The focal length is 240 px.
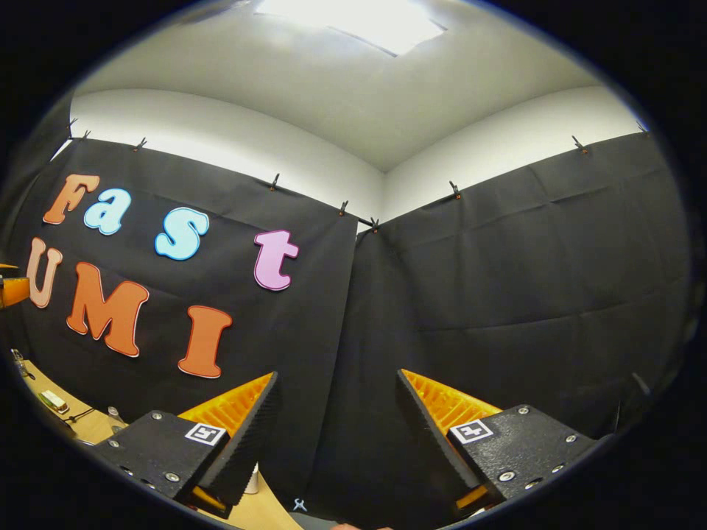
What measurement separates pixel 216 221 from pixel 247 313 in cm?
38.3

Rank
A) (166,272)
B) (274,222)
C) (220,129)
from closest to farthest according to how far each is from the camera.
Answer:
(166,272) → (274,222) → (220,129)

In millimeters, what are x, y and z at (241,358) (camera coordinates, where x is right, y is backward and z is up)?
(-375, -694, -353)

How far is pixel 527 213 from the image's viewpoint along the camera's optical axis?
2.034 feet

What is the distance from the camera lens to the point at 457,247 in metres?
0.781

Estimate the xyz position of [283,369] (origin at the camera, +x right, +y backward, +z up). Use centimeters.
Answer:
(-24.4, -76.4, -41.8)

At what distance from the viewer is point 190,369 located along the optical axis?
586 mm

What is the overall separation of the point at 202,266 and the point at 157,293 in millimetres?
192

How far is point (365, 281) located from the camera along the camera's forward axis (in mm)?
1000

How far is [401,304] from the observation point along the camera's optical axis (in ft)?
2.787

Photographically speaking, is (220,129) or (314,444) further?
(220,129)

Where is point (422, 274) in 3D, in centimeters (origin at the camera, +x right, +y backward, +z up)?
(24.6, -84.0, -3.2)

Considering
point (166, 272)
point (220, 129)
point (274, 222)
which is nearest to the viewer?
point (166, 272)

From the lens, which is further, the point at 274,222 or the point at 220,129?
the point at 220,129

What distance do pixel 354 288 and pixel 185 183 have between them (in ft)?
2.742

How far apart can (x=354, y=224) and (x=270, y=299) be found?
1.705 feet

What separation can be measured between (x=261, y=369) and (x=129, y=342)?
0.486 m

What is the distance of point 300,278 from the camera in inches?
34.20

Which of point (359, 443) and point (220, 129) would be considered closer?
point (359, 443)

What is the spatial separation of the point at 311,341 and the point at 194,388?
0.479 m

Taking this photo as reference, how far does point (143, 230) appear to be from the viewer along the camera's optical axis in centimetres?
57.7

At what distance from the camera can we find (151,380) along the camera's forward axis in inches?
19.35

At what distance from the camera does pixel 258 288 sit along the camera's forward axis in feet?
2.554
